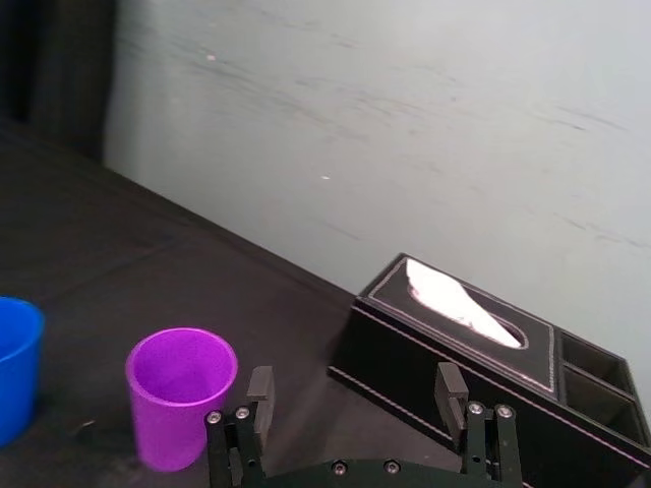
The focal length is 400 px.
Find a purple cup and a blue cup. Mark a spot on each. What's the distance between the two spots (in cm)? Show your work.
Purple cup: at (182, 393), depth ≈ 29.9 cm
Blue cup: at (15, 365), depth ≈ 22.8 cm
Difference in the image plane ≈ 8.1 cm
Depth difference = 29.9 − 22.8 = 7.1 cm
Straight-line distance = √(difference in the image plane² + depth difference²) = √(8.1² + 7.1²) = 10.8 cm
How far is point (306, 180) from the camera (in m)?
0.807
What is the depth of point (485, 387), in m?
0.316
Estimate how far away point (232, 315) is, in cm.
42.8
